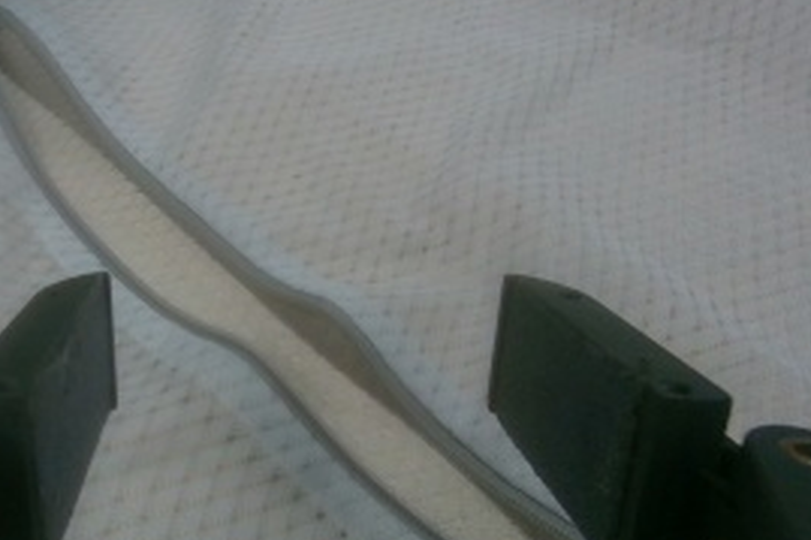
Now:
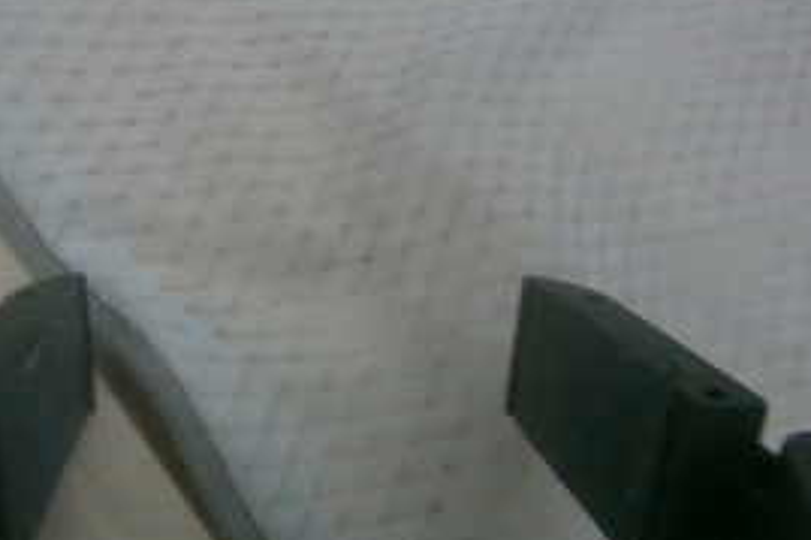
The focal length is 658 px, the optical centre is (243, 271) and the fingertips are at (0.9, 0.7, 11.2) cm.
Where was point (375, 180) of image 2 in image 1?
[442, 197]
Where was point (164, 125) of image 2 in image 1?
[311, 190]
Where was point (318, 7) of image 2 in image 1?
[387, 112]
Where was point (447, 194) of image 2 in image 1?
[489, 197]
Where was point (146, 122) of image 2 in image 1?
[300, 190]
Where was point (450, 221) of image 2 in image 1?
[495, 212]
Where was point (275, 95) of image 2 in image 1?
[373, 164]
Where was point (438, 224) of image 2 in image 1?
[488, 215]
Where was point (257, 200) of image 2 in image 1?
[374, 219]
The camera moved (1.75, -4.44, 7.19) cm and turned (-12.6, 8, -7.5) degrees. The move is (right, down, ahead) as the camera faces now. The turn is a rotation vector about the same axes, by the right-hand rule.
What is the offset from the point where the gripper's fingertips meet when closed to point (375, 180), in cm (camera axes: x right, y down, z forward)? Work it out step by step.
Match in image 1: (442, 197)
Lens distortion: small
Corrected for the turn = (442, 197) rotated by (12.6, -8, 7.5) degrees = (369, 71)
Parallax in y = 71 - 180 = -109 px
Pixels from centre = 71 - 271 = -200 px
Depth = (focal length × move down - pixels from centre × move ahead) / parallax = (658 × (-4.44) - (-200) × 7.19) / (-109) = (-2921.52 - (-1438)) / (-109) = -1483.52 / (-109) = 13.6 cm
Right of the camera = (x - centre x) × depth / focal length = (375 - 243) × 13.6 / 658 = 2.7 cm
Down from the camera = (y - centre y) × depth / focal length = (180 - 271) × 13.6 / 658 = -1.9 cm
Offset = (right, down, depth) - fingertips = (2.7, -1.9, 13.6) - (0.9, 0.7, 11.2) = (1.8, -2.6, 2.4) cm
If I closed now, would that point be between the fingertips? no
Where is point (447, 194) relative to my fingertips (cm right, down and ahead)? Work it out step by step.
Match in image 1: (489, 197)
Lens distortion: small
Corrected for the turn = (489, 197) rotated by (12.6, -8, 7.5) degrees = (414, 79)
Parallax in y = 79 - 194 = -115 px
Pixels from centre = 79 - 271 = -192 px
Depth = (focal length × move down - pixels from centre × move ahead) / parallax = (658 × (-4.44) - (-192) × 7.19) / (-115) = (-2921.52 - (-1380.48)) / (-115) = -1541.04 / (-115) = 13.4 cm
Right of the camera = (x - centre x) × depth / focal length = (447 - 243) × 13.4 / 658 = 4.2 cm
Down from the camera = (y - centre y) × depth / focal length = (194 - 271) × 13.4 / 658 = -1.6 cm
Offset = (right, down, depth) - fingertips = (4.2, -1.6, 13.4) - (0.9, 0.7, 11.2) = (3.3, -2.3, 2.2) cm
If I closed now, would that point be between the fingertips? no
